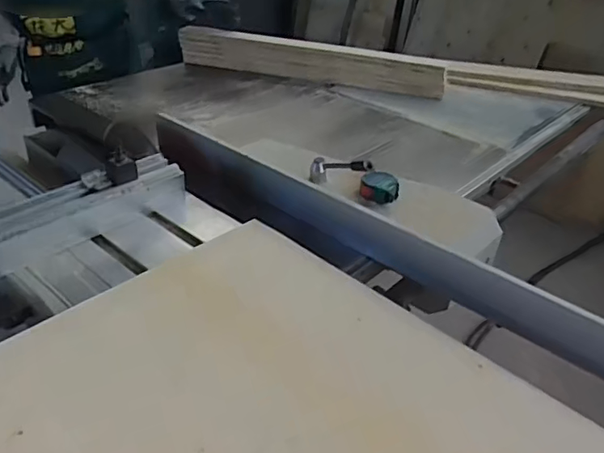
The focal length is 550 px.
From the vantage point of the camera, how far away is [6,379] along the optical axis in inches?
24.93

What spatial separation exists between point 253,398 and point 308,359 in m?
0.082

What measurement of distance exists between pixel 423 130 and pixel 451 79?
1.322 ft

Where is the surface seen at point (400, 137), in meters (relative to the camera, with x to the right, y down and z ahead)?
(0.223, -0.202, 1.245)

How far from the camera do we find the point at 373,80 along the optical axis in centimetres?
142.7

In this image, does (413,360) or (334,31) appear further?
(334,31)

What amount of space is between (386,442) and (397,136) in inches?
31.54

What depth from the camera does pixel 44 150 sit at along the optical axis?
4.147 ft

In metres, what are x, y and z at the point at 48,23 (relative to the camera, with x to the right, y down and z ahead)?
(-0.699, -0.558, 1.514)

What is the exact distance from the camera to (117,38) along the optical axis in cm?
164.5

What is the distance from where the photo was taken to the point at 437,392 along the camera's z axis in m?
0.638

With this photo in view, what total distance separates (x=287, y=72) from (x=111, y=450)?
115.0 centimetres

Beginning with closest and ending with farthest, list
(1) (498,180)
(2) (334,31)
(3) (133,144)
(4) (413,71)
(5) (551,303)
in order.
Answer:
1. (5) (551,303)
2. (3) (133,144)
3. (1) (498,180)
4. (4) (413,71)
5. (2) (334,31)

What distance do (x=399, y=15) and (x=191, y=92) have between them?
4.276ft

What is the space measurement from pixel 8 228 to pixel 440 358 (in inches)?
25.54

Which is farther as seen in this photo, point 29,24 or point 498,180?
point 29,24

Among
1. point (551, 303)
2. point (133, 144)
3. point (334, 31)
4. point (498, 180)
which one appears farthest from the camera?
point (334, 31)

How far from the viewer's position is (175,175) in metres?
0.969

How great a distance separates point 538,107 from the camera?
1395 mm

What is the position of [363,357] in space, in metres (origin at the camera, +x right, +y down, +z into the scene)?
(0.075, 0.160, 0.671)

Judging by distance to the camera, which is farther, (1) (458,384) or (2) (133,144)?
(2) (133,144)

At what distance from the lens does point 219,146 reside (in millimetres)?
1033

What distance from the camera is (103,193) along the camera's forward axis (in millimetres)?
901
